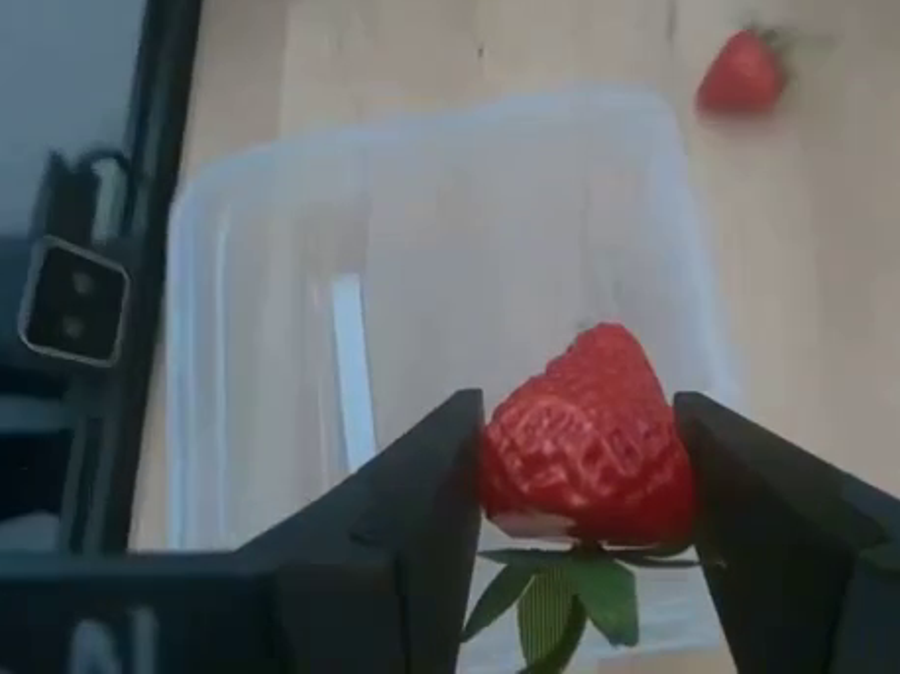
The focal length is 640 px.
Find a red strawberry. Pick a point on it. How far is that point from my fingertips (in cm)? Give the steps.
Where the fingertips would meet: at (590, 428), depth ≈ 10.9 cm
Red strawberry: at (747, 75), depth ≈ 25.8 cm
Ahead = object depth − fingertip depth = 25.8 − 10.9 = 14.9 cm
Right of the fingertips ≈ 7.9 cm
Down from the fingertips ≈ -11.8 cm
Distance = √(ahead² + right² + down²) = √(14.9² + 7.9² + (-11.8)²) = 20.6 cm
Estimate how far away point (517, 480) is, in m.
0.089
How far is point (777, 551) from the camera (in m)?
0.073
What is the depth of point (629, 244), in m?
0.263
